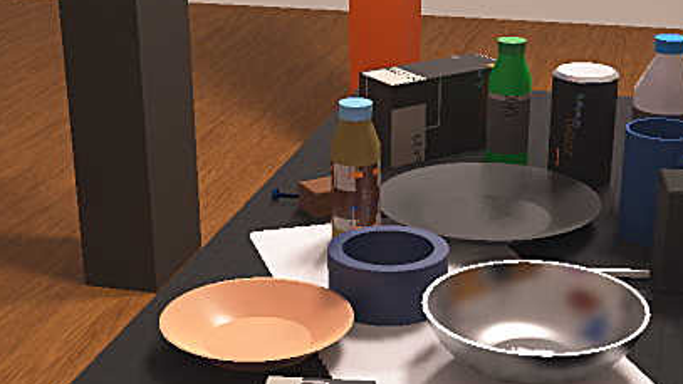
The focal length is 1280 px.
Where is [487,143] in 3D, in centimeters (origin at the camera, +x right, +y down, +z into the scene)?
(15.9, -5.3, 139.4)

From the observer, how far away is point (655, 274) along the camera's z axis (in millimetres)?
1098

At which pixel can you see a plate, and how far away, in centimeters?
(255, 322), 101.4 centimeters

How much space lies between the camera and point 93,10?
269.0 cm

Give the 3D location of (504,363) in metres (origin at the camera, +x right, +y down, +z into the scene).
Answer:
(0.112, 0.118, 0.872)

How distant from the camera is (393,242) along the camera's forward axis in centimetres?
108.4

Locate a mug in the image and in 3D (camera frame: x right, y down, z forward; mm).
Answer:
(648,168), at (278, -21, 1149)

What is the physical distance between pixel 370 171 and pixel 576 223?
198 millimetres

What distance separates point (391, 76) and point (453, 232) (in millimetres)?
257

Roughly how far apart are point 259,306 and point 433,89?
44.1cm

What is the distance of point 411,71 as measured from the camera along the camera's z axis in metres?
1.406

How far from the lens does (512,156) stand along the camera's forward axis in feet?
4.531

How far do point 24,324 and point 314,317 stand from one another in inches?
73.24

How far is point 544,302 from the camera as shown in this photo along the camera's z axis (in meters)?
1.007

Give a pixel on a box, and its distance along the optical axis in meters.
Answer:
(428, 108), 1.390 meters

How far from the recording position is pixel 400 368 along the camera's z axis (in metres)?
0.948

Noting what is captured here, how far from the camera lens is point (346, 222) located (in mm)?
1166

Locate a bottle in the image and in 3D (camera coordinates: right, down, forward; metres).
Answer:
(509, 104), at (0.179, -0.093, 1.361)
